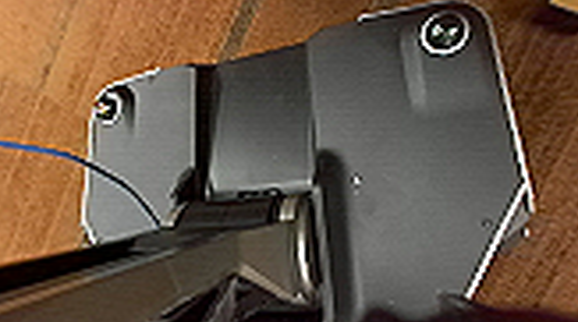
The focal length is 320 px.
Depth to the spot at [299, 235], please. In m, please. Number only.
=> 0.334
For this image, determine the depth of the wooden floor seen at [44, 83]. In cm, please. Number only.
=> 101.1
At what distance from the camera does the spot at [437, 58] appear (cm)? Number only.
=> 39.3
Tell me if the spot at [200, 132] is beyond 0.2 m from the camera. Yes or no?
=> Yes
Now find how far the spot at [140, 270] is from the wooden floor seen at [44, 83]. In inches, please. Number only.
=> 44.9
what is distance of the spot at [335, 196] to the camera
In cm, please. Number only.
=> 39.9
